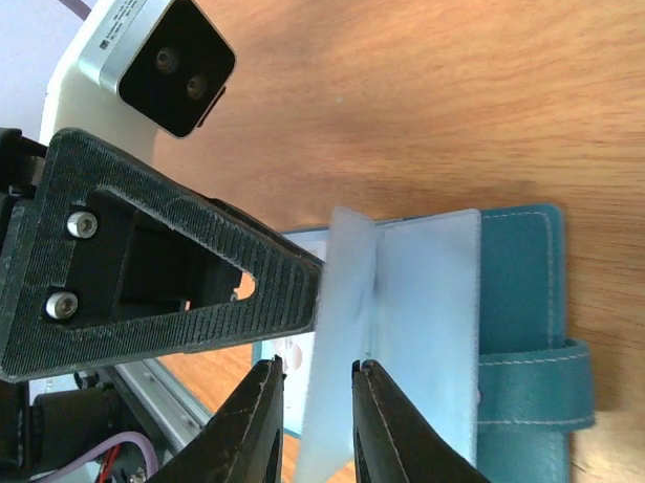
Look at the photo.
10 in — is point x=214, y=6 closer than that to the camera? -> no
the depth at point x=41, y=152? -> About 4.6 in.
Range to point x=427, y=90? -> Maybe 6.8 in.
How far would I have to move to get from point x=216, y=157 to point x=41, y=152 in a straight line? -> It's about 7.4 in.
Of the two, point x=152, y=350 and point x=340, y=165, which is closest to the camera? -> Point x=152, y=350, I think.
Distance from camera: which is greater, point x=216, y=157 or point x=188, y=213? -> Point x=216, y=157 is deeper.
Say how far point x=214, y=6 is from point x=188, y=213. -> Approximately 11.8 in.
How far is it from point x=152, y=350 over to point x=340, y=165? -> Estimated: 5.3 in.
